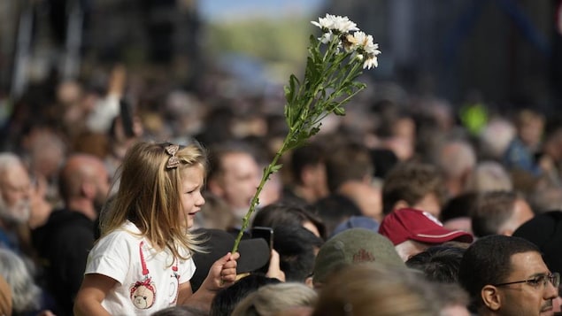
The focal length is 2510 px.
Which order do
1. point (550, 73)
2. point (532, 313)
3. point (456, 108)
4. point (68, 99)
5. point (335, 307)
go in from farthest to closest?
point (456, 108) → point (550, 73) → point (68, 99) → point (532, 313) → point (335, 307)

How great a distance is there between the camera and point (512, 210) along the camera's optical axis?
1580 centimetres

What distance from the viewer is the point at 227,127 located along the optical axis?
32.3 meters

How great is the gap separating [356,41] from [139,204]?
1.15m

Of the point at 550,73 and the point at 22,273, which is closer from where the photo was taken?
the point at 22,273

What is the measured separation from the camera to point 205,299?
10.7 m

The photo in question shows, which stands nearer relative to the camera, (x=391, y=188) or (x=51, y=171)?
(x=391, y=188)

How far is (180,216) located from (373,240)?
99cm

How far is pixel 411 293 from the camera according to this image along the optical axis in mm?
6734

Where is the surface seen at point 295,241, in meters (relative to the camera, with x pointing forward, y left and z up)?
(13.41, -0.08, -0.44)

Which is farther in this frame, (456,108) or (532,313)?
(456,108)

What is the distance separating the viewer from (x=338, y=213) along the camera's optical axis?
699 inches

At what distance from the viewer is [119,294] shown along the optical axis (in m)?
10.5

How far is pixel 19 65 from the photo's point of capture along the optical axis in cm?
4516

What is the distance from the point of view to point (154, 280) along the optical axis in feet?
34.5

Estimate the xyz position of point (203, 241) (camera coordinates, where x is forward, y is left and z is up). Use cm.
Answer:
(1137, 35, -38)

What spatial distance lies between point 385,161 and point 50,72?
90.2ft

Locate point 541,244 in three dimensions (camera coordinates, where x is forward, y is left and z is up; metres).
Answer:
(13.26, -1.37, -0.46)

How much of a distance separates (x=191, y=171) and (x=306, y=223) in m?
3.75

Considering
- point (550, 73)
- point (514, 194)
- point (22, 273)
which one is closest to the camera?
point (22, 273)

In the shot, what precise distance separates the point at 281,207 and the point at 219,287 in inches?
151

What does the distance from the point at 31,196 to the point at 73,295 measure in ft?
12.6

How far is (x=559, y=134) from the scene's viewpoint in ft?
90.1
